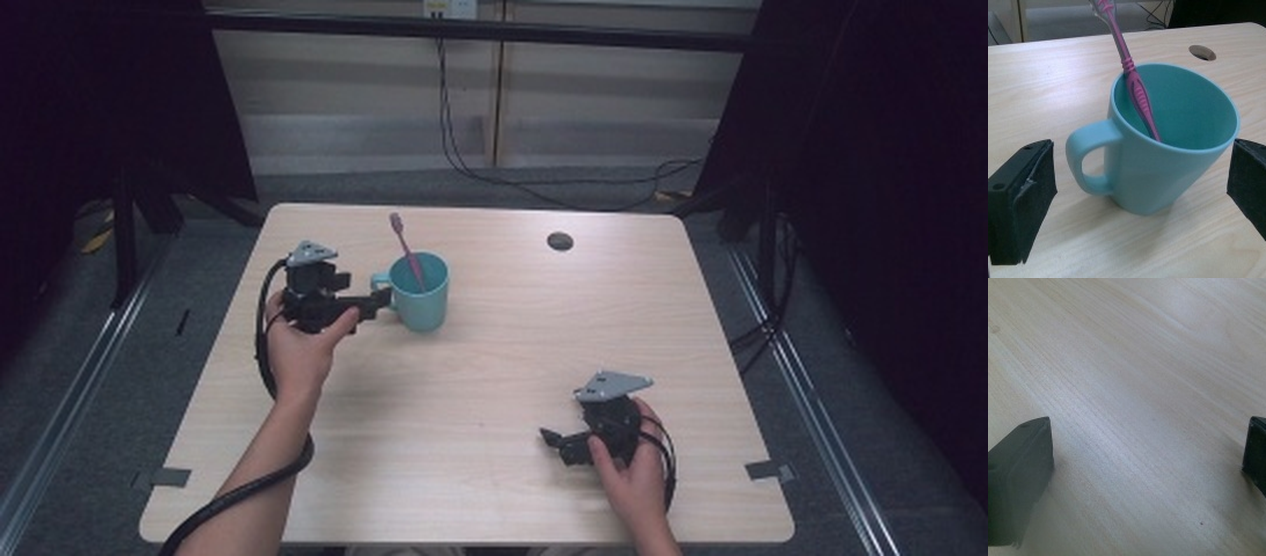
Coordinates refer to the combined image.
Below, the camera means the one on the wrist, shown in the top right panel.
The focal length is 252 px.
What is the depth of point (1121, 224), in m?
0.209
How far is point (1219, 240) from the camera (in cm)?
21.5
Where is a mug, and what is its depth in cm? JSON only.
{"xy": [1173, 157], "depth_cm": 14.2}
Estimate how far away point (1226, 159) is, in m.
0.279
